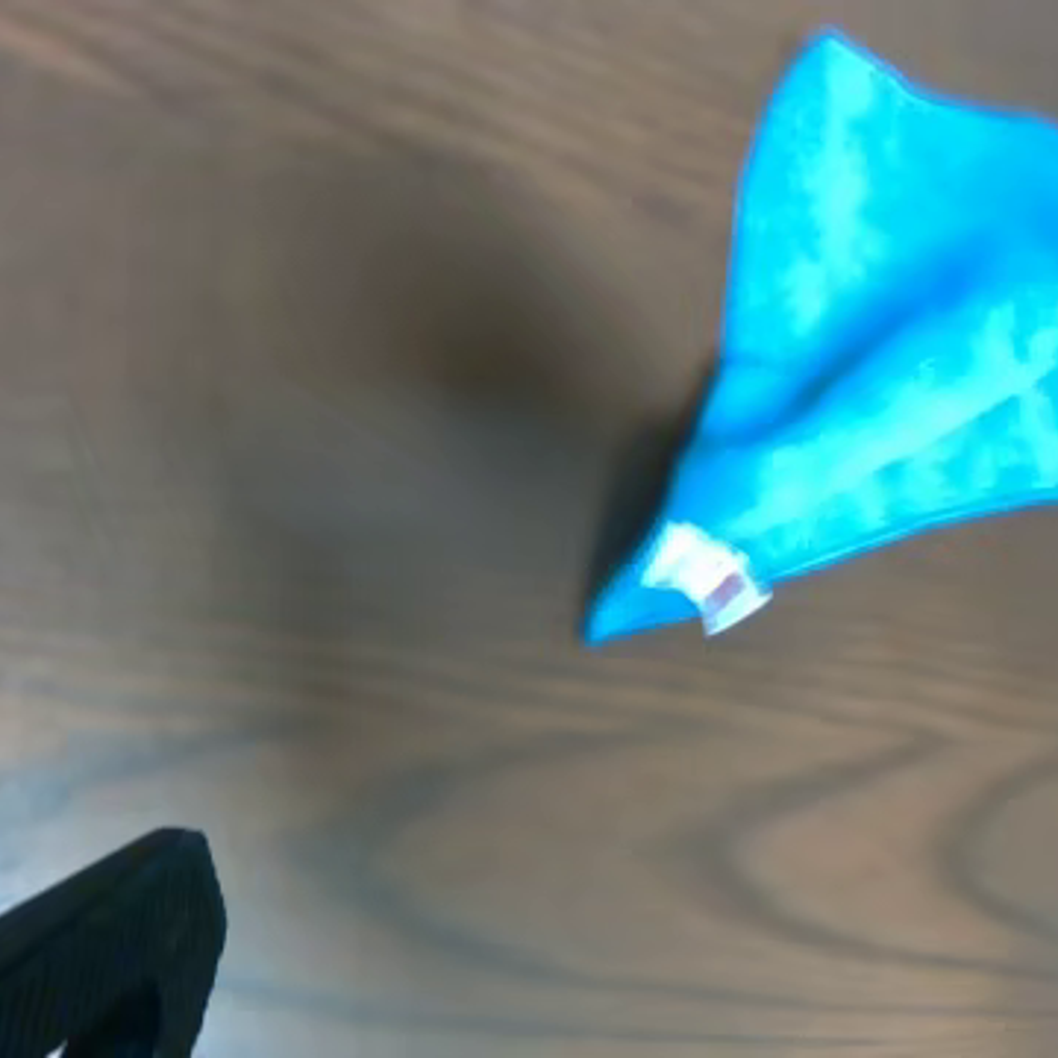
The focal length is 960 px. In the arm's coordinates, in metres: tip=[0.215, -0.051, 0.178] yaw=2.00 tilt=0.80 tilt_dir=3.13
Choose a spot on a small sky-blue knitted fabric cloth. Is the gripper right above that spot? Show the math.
Small sky-blue knitted fabric cloth: pixel (980, 295)
Going straight down, the gripper lands at: (359, 803)
Offset right in the image ≈ 0.189 m
Offset up in the image ≈ 0.170 m
Image right, in the arm's axes = (cos(yaw), sin(yaw)) = (cos(2.00), sin(2.00)) = (-0.416, 0.909)
Image up, in the arm's axes = (-sin(yaw), cos(yaw)) = (-0.909, -0.416)
Move = offset right × image right + offset up × image up = 0.189 × (-0.416, 0.909) + 0.170 × (-0.909, -0.416) = (-0.233, 0.101) m
New position = tip + move = (0.215, -0.051) + (-0.233, 0.101) = (-0.018, 0.050) m
Length of the move = √((-0.233)² + 0.101²) = 0.254 m
Lined up (within 0.02 m)? 0.254 ≥ 0.02, so no
